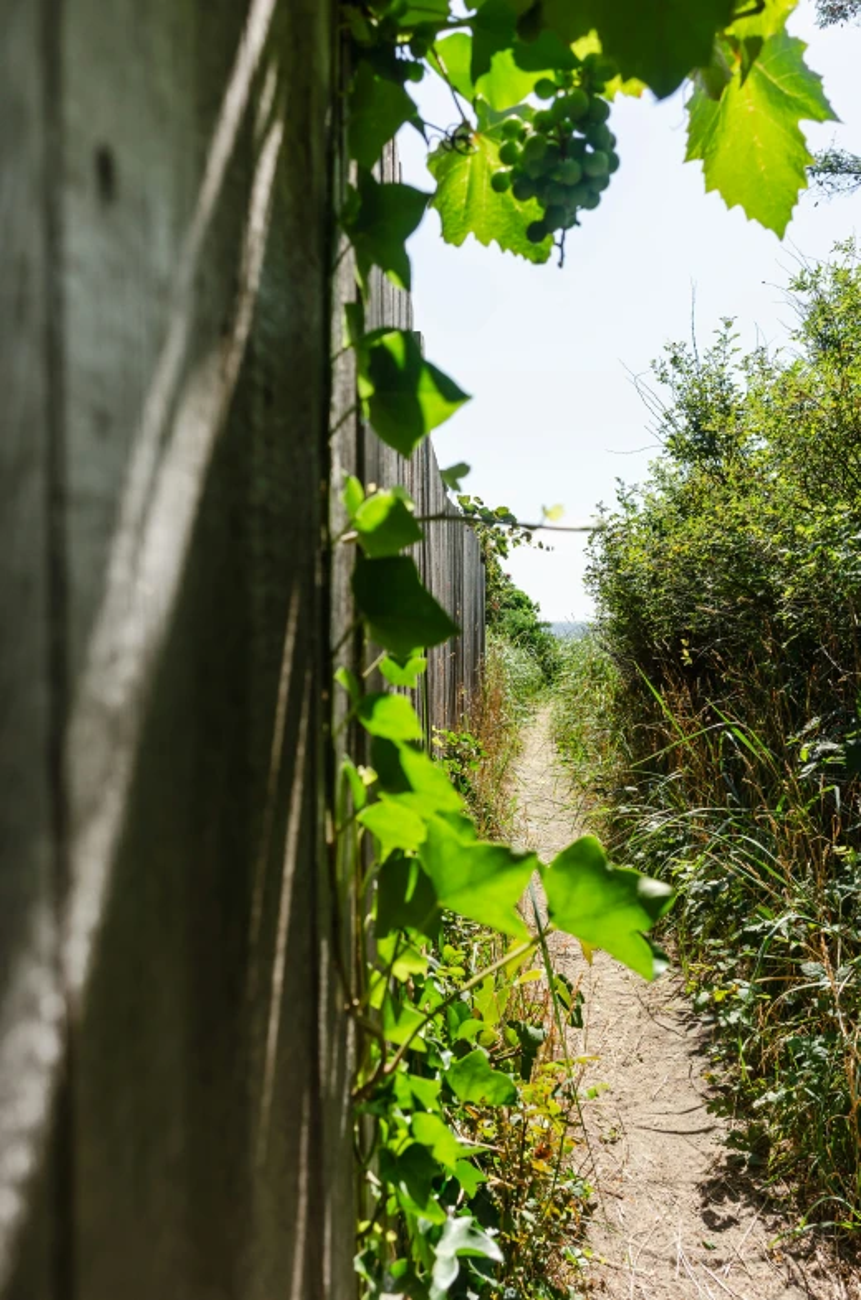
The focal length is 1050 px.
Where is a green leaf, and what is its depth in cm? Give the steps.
Pixel: (759, 133)
Edge pixels: (744, 211), (782, 35)
Size in pixels = √((782 − 744)² + (211 − 35)²) = 180 px
Physical size ≈ 12.2 cm
Distance = focal length × physical size ÷ size in pixels = 1050 × 12.2 ÷ 180 = 71.2 cm
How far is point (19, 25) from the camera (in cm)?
30.6
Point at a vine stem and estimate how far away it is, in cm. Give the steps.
Pixel: (437, 1011)
Edge pixels: (353, 1095), (552, 928)
Size in pixels = √((552 − 353)² + (1095 − 928)²) = 260 px
Physical size ≈ 15.5 cm
Distance = focal length × physical size ÷ size in pixels = 1050 × 15.5 ÷ 260 = 62.6 cm
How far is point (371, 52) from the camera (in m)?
0.602
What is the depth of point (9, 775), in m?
0.298
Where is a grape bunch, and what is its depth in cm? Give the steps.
Pixel: (560, 153)
Edge pixels: (533, 242), (586, 62)
Size in pixels = √((586 − 533)² + (242 − 62)²) = 188 px
Physical size ≈ 11.7 cm
Distance = focal length × physical size ÷ size in pixels = 1050 × 11.7 ÷ 188 = 65.3 cm
